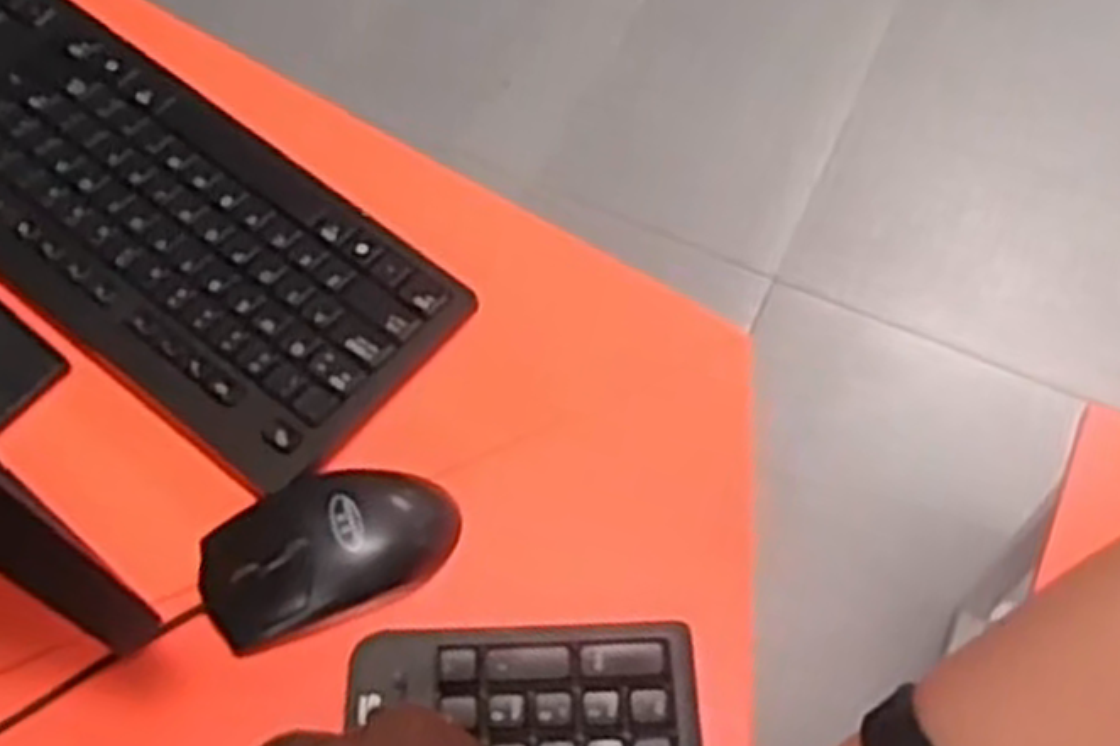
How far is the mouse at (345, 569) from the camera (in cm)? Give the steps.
Opposite edges: (200, 603), (452, 498)
Real span ≈ 11.4 cm
Apparent span = sqrt((452 - 200)^2 + (603 - 498)^2) = 273 px
Focal length ≈ 1330 px
Depth = focal length * real span / apparent span = 1330 * 11.4 / 273 = 55.5 cm
